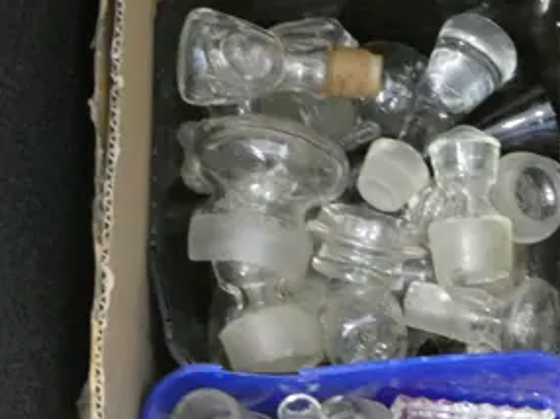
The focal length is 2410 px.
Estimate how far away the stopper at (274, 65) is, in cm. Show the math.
Edge pixels: (177, 57), (382, 57)
Real span ≈ 8.3 cm
Apparent span = 382 - 177 = 205 px
Depth = focal length × real span / apparent span = 2410 × 8.3 / 205 = 97.6 cm
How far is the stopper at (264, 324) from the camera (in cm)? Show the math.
Edge pixels: (218, 331), (322, 331)
Real span ≈ 4.1 cm
Apparent span = 322 - 218 = 104 px
Depth = focal length × real span / apparent span = 2410 × 4.1 / 104 = 95.0 cm
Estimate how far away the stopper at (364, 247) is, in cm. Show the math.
Edge pixels: (312, 257), (406, 257)
Real span ≈ 3.7 cm
Apparent span = 406 - 312 = 94 px
Depth = focal length × real span / apparent span = 2410 × 3.7 / 94 = 94.9 cm
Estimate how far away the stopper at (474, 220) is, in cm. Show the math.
Edge pixels: (471, 128), (470, 288)
Real span ≈ 6.3 cm
Apparent span = √((471 - 470)² + (288 - 128)²) = 160 px
Depth = focal length × real span / apparent span = 2410 × 6.3 / 160 = 94.9 cm
